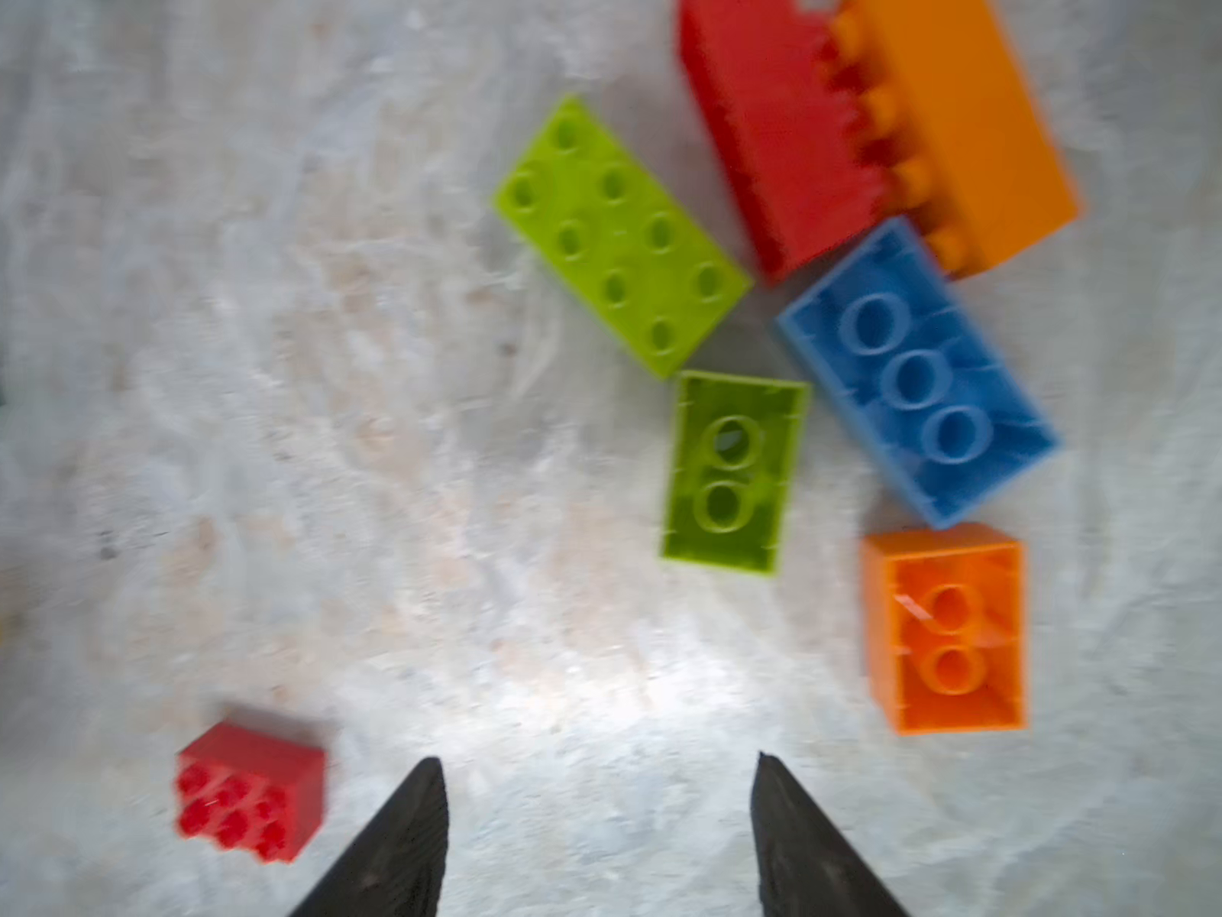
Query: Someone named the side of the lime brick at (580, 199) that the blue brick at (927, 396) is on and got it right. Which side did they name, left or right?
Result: right
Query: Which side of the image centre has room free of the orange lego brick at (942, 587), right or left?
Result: left
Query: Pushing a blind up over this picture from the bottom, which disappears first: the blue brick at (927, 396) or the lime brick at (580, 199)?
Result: the blue brick
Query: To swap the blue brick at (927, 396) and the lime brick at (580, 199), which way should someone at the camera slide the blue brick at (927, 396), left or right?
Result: left
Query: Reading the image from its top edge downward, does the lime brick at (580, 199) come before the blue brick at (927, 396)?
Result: yes
